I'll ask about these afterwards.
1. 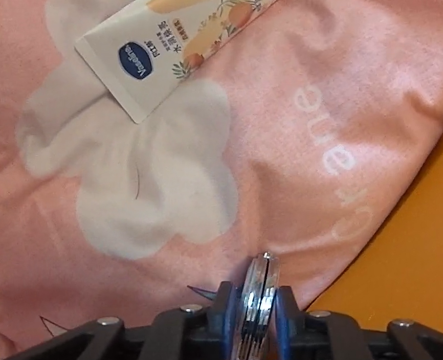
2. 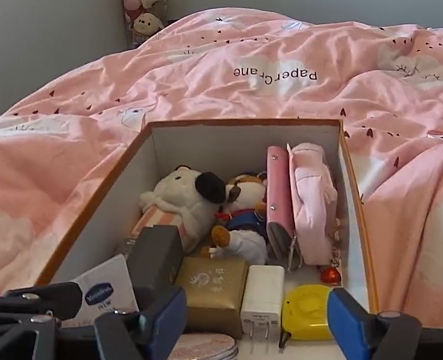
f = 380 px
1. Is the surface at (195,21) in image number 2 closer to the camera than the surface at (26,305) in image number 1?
no
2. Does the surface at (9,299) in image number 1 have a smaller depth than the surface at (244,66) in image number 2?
yes
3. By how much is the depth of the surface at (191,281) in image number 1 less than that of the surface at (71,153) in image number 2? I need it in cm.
33.6 cm
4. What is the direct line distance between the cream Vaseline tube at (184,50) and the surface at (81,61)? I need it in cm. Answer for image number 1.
5.2 cm
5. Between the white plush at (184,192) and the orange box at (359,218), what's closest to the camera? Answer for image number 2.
the orange box
